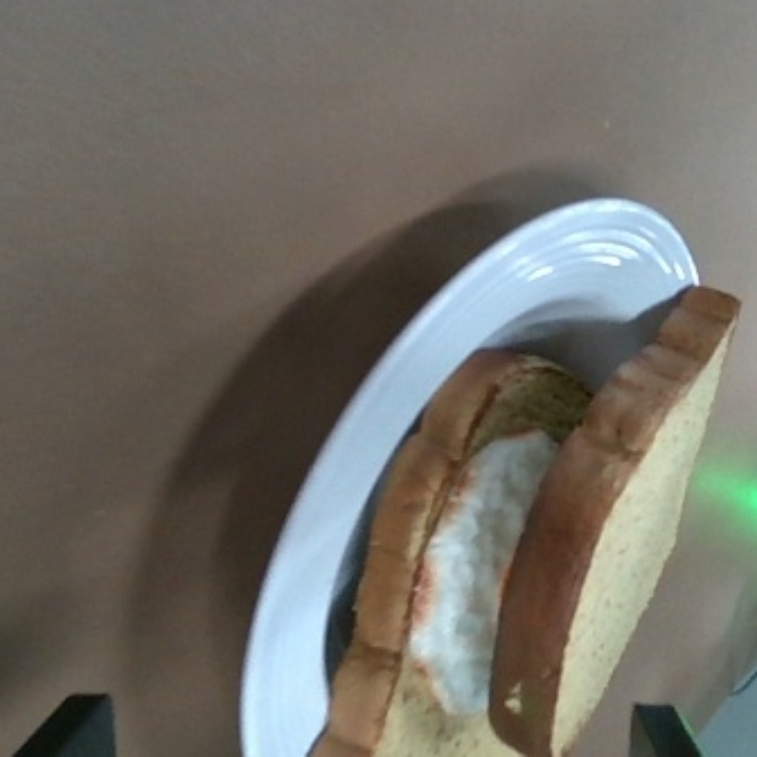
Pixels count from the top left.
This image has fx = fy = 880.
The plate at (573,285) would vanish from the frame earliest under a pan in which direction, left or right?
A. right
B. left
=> B
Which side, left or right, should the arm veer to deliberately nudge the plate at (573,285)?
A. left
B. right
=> B
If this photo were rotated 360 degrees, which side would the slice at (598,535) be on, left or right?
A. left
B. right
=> B
